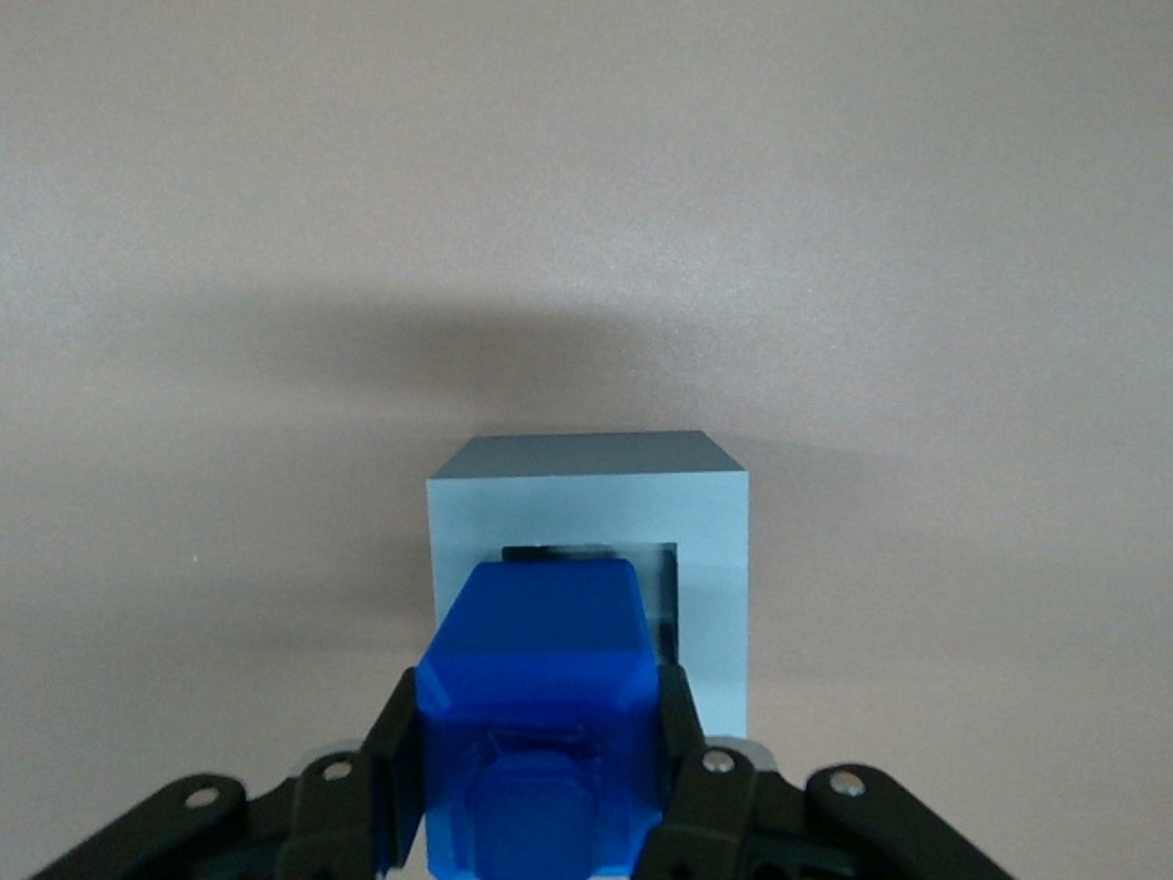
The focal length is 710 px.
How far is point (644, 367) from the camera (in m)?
0.266
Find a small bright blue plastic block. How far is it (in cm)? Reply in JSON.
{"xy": [536, 677], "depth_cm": 12.5}
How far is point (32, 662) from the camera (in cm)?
27.6
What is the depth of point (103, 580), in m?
0.272
